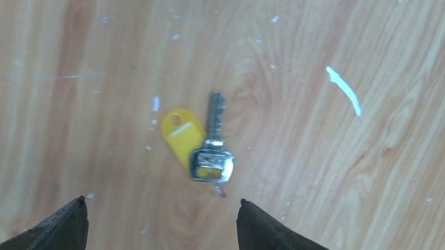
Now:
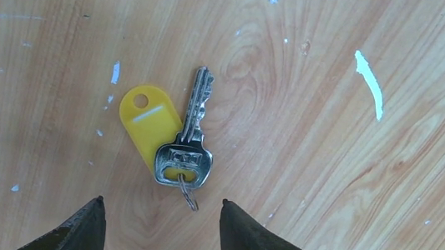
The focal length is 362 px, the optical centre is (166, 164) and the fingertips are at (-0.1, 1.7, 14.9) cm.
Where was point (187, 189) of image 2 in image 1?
[217, 185]
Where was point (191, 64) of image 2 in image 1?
[208, 91]
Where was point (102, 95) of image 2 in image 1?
[148, 120]
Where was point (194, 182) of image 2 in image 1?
[222, 177]
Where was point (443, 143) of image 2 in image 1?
[420, 129]
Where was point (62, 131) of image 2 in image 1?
[122, 149]
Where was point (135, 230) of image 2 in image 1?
[181, 224]
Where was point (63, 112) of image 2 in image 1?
[123, 135]
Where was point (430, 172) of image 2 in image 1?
[417, 154]
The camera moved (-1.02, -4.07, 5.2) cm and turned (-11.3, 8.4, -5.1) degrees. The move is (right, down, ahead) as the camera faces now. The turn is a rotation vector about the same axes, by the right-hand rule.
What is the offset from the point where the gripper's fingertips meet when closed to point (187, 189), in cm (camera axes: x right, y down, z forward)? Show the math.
In image 1: (217, 185)
Lens distortion: small
With the camera's turn undone = (217, 185) rotated by (11.3, -8.4, 5.1) degrees = (165, 115)
Parallax in y = 115 - 189 = -74 px
Pixels from centre = 115 - 164 = -49 px
Depth = (focal length × move down - pixels from centre × move ahead) / parallax = (362 × (-4.07) - (-49) × 5.2) / (-74) = (-1473.34 - (-254.8)) / (-74) = -1218.54 / (-74) = 16.5 cm
Right of the camera = (x - centre x) × depth / focal length = (187 - 166) × 16.5 / 362 = 1.0 cm
Down from the camera = (y - centre y) × depth / focal length = (189 - 164) × 16.5 / 362 = 1.1 cm
From the fingertips = (right, down, depth) - fingertips = (1.0, 1.1, 16.5) - (-0.1, 1.7, 14.9) = (1.1, -0.6, 1.6) cm
Between the fingers? maybe
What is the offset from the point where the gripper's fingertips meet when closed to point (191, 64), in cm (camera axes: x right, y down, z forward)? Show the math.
In image 1: (208, 91)
Lens distortion: small
With the camera's turn undone = (208, 91) rotated by (11.3, -8.4, 5.1) degrees = (166, 15)
Parallax in y = 15 - 64 = -49 px
Pixels from centre = 15 - 164 = -149 px
Depth = (focal length × move down - pixels from centre × move ahead) / parallax = (362 × (-4.07) - (-149) × 5.2) / (-49) = (-1473.34 - (-774.8)) / (-49) = -698.54 / (-49) = 14.3 cm
Right of the camera = (x - centre x) × depth / focal length = (191 - 166) × 14.3 / 362 = 1.0 cm
Down from the camera = (y - centre y) × depth / focal length = (64 - 164) × 14.3 / 362 = -4.0 cm
From the fingertips = (right, down, depth) - fingertips = (1.0, -4.0, 14.3) - (-0.1, 1.7, 14.9) = (1.1, -5.7, -0.6) cm
Between the fingers? no
